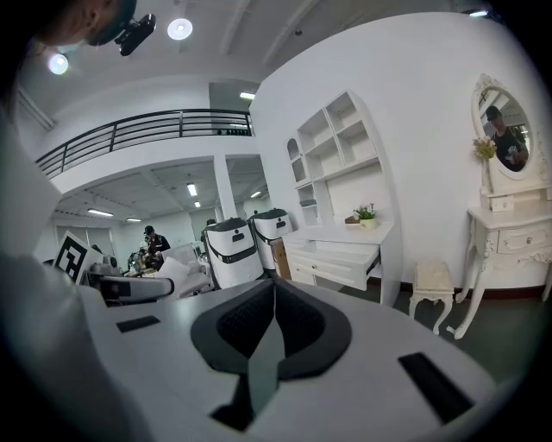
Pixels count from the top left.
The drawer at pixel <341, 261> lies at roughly 579 mm from the camera.
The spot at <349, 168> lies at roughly 1039 mm from the camera.
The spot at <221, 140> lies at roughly 2308 mm from the camera.
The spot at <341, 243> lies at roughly 880 mm from the camera.
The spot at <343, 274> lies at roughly 575 mm from the camera.
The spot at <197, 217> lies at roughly 4799 mm from the camera.
